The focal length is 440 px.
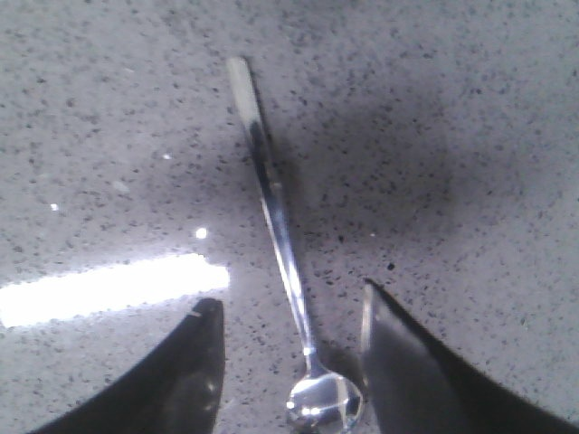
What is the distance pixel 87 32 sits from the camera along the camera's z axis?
0.596 ft

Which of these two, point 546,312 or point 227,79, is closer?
point 227,79

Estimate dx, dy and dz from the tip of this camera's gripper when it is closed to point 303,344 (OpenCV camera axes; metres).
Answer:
(0.005, 0.031, 0.089)

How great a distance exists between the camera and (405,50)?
192 millimetres

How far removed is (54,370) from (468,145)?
20.8cm

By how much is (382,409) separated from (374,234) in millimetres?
108

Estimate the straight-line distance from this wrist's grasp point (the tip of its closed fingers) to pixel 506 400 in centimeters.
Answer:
5.7

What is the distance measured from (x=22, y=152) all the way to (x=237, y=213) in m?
0.092

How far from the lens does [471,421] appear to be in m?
0.062

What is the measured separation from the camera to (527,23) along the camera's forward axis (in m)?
0.195

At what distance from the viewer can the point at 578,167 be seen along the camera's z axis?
0.204 m

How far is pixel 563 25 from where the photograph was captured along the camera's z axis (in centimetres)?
19.6

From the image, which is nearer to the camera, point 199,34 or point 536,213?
point 199,34

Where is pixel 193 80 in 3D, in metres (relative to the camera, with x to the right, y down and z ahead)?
(-0.039, -0.053, 0.187)

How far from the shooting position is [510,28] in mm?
195

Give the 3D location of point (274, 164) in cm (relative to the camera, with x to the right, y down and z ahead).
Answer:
(-0.5, -1.9, 19.4)

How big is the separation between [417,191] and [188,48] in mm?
116

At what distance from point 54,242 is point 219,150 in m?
0.080

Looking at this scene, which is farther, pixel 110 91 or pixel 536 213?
pixel 536 213

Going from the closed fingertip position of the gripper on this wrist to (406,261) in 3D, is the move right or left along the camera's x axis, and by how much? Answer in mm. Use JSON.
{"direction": "right", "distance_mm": 52}

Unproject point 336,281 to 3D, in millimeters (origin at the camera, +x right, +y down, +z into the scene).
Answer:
(23, 34, 203)

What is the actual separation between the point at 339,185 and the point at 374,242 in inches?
1.21

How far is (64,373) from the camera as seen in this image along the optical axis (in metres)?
0.198

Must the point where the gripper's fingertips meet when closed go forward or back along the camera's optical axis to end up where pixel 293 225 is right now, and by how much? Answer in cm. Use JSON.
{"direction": "forward", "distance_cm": 8.1}

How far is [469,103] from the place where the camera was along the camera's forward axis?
0.197 m
